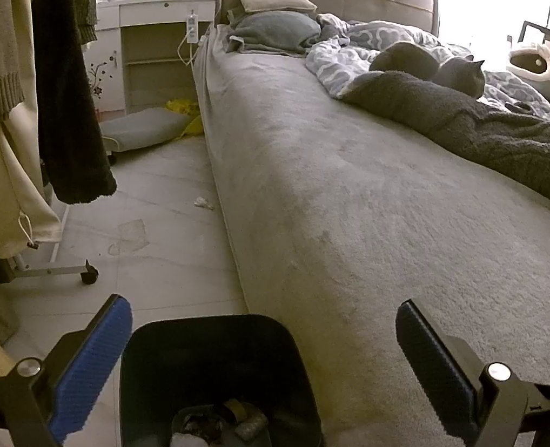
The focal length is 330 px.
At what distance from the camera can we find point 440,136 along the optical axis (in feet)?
1.780

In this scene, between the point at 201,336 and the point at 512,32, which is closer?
the point at 201,336

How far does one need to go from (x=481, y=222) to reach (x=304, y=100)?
461mm

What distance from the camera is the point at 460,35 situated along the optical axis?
1.956 m

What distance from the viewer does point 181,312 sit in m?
0.737

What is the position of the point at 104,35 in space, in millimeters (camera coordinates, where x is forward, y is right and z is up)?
(1258, -822, 900)

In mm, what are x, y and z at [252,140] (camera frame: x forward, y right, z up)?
(633, -43, 163)

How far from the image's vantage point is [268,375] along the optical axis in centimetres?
46.6

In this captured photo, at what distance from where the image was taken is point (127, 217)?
98.4 centimetres

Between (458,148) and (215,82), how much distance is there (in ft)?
2.800

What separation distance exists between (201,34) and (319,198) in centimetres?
144.1

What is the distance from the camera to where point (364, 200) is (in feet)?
1.273

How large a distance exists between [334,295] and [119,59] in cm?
159.1

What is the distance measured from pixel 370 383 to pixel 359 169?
0.294 metres

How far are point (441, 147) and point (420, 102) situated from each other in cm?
9.4

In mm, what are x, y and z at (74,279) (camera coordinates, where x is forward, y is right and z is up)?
(756, -527, -157)

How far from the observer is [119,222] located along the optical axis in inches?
37.79

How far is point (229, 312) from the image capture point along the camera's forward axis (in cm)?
75.0

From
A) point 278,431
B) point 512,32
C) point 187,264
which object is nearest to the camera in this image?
point 278,431

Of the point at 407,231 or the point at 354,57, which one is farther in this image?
the point at 354,57

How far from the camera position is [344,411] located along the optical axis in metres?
0.270

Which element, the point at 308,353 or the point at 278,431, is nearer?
the point at 308,353

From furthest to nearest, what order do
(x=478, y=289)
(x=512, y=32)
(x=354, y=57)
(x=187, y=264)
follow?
(x=512, y=32)
(x=354, y=57)
(x=187, y=264)
(x=478, y=289)
